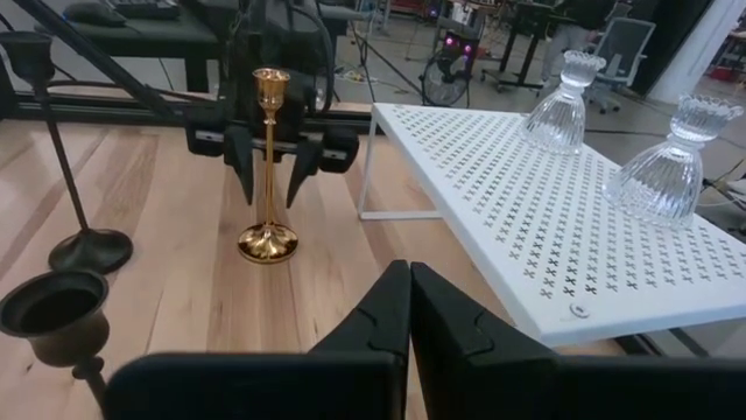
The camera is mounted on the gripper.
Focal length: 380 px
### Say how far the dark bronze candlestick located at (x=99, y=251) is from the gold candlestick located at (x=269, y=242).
0.158 metres

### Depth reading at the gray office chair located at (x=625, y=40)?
4.054 metres

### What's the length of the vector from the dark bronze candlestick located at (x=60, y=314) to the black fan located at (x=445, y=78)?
3.711 metres

